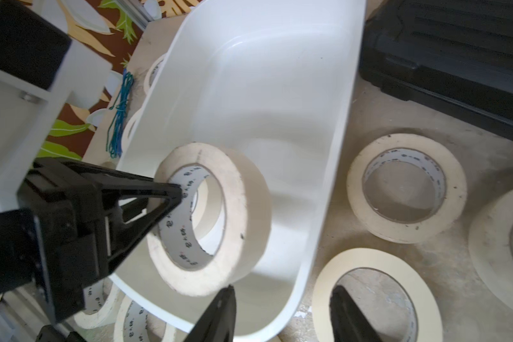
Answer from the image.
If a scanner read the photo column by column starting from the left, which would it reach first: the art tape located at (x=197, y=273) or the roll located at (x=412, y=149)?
The art tape.
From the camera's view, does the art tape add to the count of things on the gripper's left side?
Yes.
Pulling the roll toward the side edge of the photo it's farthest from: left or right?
Left.
